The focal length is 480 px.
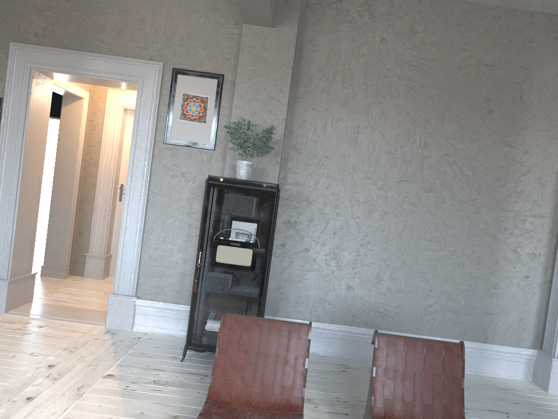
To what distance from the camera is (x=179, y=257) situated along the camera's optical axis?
435cm

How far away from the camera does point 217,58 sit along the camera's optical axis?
429 centimetres

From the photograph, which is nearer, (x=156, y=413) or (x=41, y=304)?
(x=156, y=413)

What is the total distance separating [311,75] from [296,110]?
13.3 inches

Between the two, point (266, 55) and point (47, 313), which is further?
point (47, 313)

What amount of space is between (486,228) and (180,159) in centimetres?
283

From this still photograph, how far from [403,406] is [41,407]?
6.74 feet

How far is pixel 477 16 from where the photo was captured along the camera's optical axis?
4.30 m

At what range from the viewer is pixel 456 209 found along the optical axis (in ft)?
14.3

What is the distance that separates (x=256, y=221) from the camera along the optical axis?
147 inches

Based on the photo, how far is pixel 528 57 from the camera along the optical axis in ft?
14.2

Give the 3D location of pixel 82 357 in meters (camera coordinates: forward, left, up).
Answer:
(3.58, 1.61, -1.10)

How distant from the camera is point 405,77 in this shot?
4.32m

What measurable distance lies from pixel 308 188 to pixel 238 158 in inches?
26.9

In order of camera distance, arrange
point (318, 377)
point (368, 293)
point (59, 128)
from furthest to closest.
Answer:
1. point (59, 128)
2. point (368, 293)
3. point (318, 377)

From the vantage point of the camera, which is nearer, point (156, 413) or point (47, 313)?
point (156, 413)

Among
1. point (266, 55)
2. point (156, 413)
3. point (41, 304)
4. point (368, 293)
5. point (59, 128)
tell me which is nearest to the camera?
point (156, 413)

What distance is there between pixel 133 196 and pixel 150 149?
0.44 metres

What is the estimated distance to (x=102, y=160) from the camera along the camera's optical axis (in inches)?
240

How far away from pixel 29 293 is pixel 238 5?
336 cm

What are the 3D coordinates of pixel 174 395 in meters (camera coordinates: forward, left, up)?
(3.16, 0.82, -1.21)

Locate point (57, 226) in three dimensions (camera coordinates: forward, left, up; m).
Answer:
(5.87, 2.95, -0.20)

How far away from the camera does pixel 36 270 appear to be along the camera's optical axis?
6.15 metres
